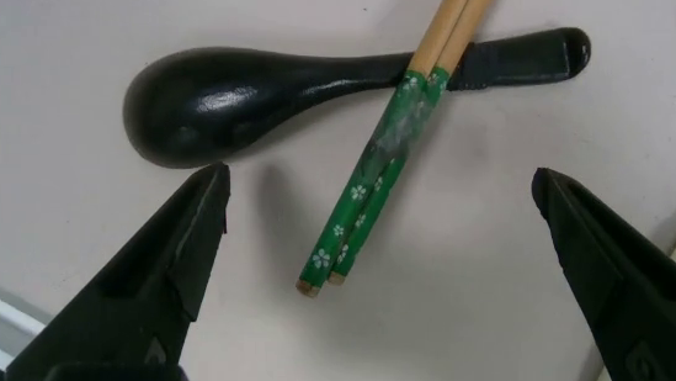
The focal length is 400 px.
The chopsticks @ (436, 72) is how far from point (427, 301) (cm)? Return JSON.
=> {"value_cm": 10.0}
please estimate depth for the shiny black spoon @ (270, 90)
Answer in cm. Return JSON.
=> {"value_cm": 14.1}
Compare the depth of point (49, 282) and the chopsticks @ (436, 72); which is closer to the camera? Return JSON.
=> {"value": "chopsticks @ (436, 72)"}
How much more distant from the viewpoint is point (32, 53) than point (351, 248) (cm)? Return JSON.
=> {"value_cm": 4.2}
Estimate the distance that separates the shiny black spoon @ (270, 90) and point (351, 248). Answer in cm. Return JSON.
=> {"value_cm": 6.1}
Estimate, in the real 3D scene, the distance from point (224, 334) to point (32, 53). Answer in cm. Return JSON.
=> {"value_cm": 14.5}
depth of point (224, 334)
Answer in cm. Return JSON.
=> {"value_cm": 17.4}
